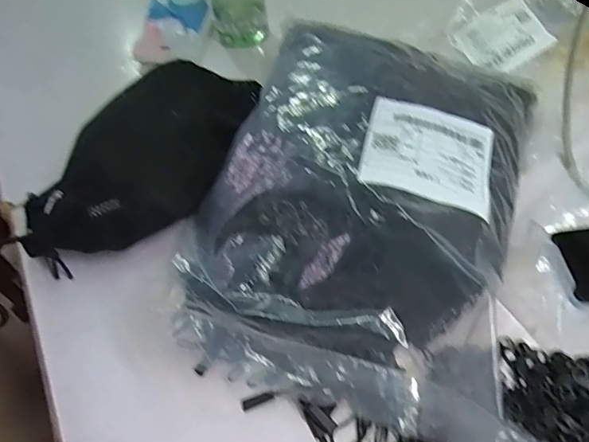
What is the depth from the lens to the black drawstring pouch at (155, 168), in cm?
47.0
